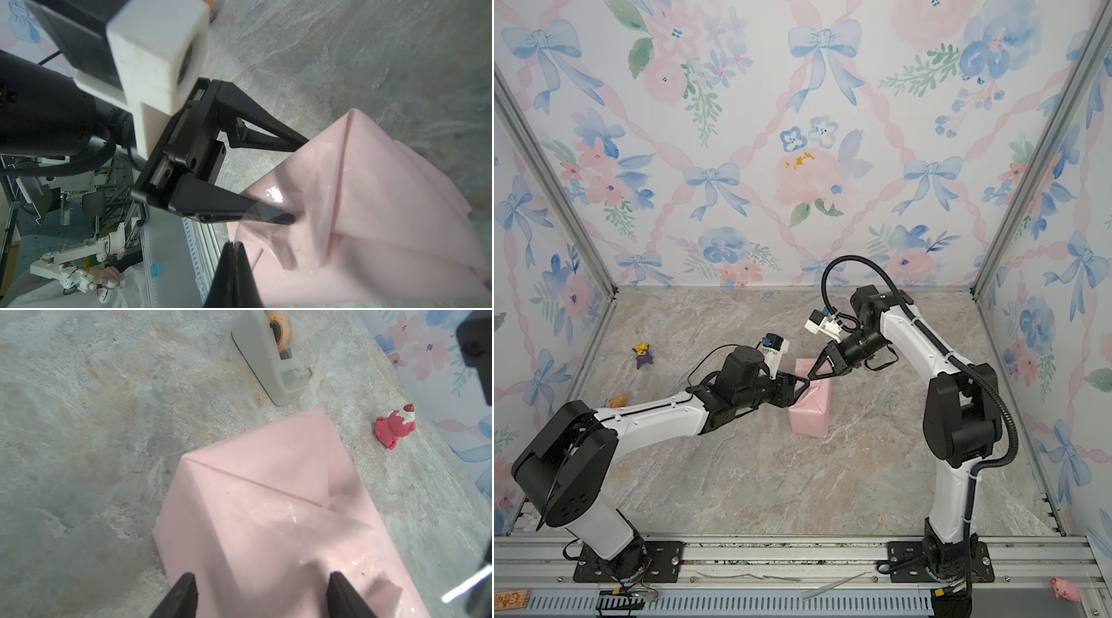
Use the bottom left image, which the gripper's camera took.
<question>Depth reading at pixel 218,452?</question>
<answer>roughly 94 millimetres</answer>
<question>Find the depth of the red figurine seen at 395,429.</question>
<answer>roughly 340 millimetres</answer>
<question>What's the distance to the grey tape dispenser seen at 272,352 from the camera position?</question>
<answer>roughly 277 millimetres</answer>
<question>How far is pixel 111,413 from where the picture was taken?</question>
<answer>roughly 215 millimetres</answer>
